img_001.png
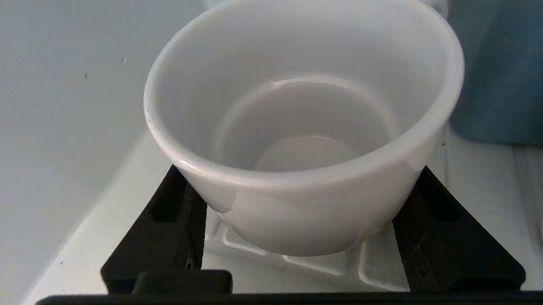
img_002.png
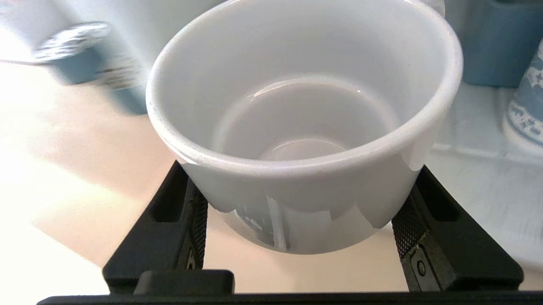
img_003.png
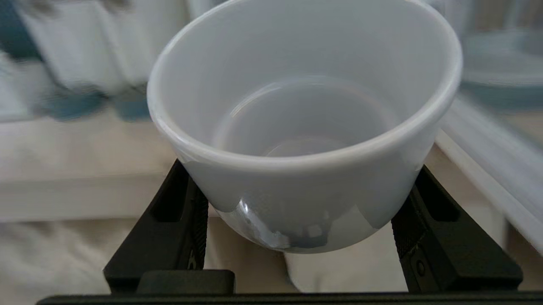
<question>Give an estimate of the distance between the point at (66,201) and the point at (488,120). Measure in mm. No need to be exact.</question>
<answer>631 millimetres.</answer>
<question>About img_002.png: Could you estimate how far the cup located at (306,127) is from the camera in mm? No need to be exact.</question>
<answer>129 millimetres.</answer>
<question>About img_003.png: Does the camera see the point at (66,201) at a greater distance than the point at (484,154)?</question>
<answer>Yes.</answer>
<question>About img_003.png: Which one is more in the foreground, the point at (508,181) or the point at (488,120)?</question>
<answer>The point at (508,181).</answer>
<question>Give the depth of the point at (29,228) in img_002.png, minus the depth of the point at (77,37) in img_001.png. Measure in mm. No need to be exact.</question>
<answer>80 millimetres.</answer>
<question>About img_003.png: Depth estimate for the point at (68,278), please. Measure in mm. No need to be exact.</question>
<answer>754 millimetres.</answer>
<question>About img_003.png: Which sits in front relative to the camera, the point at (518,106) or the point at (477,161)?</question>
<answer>The point at (477,161).</answer>
